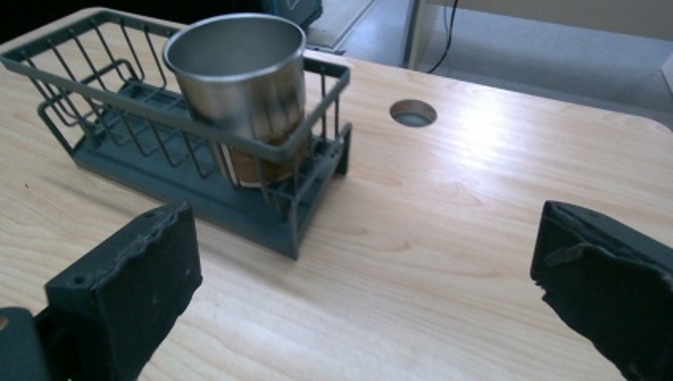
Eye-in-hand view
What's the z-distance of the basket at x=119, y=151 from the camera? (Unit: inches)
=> 11.7 in
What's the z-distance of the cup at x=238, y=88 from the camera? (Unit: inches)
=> 6.6 in
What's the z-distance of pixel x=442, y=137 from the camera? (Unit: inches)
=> 13.4 in
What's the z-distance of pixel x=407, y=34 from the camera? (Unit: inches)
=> 63.1 in
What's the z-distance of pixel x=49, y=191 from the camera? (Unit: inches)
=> 11.5 in
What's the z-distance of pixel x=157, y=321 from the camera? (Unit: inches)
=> 2.8 in
